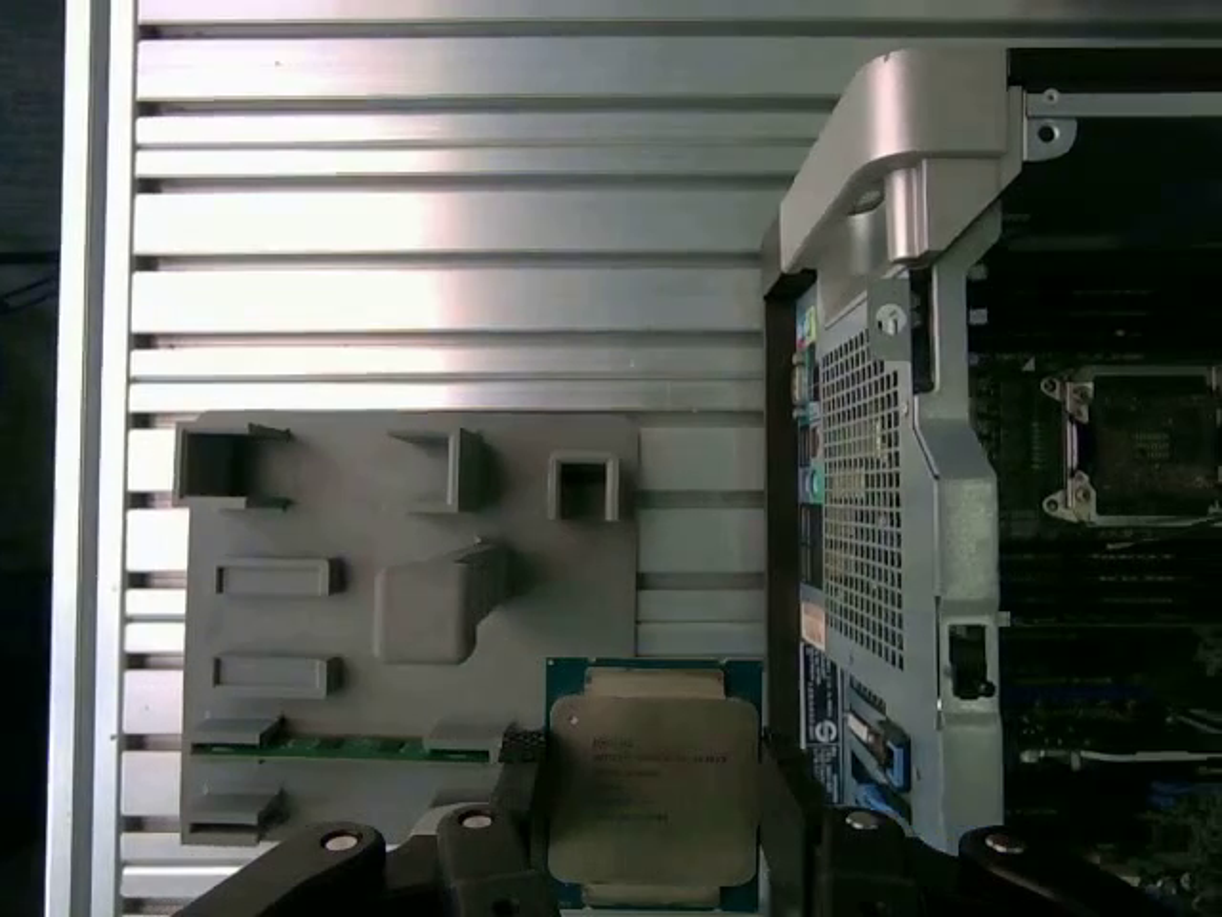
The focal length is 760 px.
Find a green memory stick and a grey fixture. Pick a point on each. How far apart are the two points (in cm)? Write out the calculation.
Green memory stick: at (361, 747), depth ≈ 35.0 cm
Grey fixture: at (413, 612), depth ≈ 22.7 cm
Gap across the image ≈ 10.3 cm
Depth gap = 35.0 − 22.7 = 12.3 cm
Distance = √(gap across the image² + depth gap²) = √(10.3² + 12.3²) = 16.0 cm
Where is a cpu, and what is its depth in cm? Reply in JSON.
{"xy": [650, 793], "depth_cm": 15.2}
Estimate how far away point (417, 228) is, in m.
0.38
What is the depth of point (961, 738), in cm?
20.0
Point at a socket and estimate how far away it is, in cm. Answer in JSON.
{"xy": [1146, 444], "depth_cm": 34.9}
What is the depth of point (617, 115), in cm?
38.1
